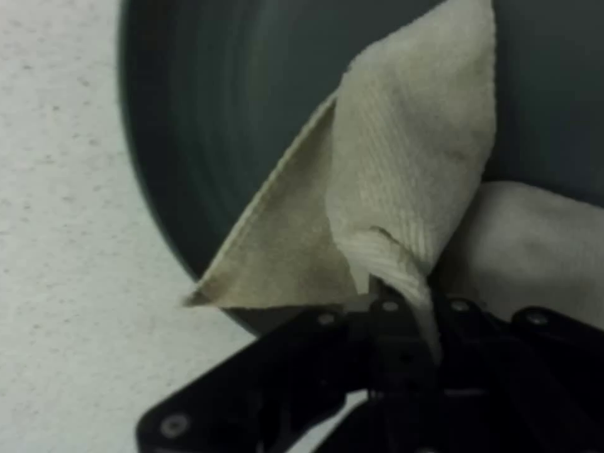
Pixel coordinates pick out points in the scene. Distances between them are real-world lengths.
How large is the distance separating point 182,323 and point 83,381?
0.241ft

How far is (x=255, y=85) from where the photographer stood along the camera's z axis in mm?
177

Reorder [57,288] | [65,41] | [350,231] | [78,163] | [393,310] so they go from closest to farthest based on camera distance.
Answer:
[393,310]
[350,231]
[65,41]
[78,163]
[57,288]

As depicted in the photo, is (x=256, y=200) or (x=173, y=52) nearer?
(x=173, y=52)

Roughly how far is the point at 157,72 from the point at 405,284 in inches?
4.19

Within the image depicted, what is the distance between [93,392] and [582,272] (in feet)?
0.833

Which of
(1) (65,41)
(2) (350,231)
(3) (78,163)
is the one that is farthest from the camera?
(3) (78,163)

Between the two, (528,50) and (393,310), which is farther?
(528,50)

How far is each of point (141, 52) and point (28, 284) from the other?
14.4 centimetres

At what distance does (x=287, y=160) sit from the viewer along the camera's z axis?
18.4 cm

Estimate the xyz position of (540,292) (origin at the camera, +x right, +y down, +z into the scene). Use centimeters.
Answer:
(8.7, 2.4, 16.6)

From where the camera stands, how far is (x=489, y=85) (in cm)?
16.5

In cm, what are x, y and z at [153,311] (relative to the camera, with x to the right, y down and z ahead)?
(-7.6, 4.4, 23.7)

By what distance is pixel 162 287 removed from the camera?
0.230 metres

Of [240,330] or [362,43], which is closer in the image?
[362,43]

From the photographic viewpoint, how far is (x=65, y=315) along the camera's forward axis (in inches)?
9.41

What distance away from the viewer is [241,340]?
246 millimetres

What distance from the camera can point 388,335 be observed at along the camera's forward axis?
0.107 metres

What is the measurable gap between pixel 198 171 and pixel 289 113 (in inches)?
1.67

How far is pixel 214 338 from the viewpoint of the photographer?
9.66 inches

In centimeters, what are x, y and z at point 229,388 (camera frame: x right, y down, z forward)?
(-1.5, 3.3, 9.5)

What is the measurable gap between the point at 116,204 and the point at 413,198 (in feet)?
0.439

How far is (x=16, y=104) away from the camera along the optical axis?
189mm
